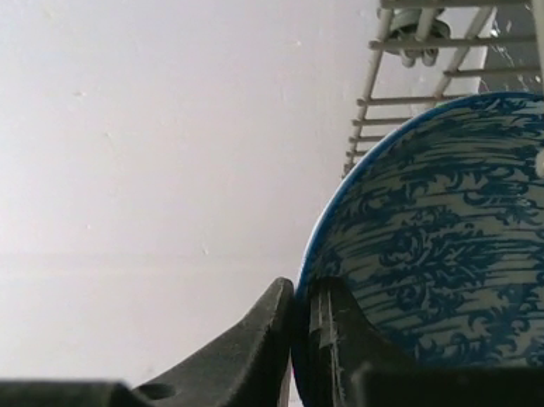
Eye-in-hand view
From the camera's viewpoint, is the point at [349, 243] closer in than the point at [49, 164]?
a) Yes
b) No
a)
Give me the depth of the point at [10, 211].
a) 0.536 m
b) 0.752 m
a)
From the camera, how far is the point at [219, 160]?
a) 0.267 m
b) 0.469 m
b)
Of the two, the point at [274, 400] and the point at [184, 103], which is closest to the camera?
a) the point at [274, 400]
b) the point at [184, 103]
a)
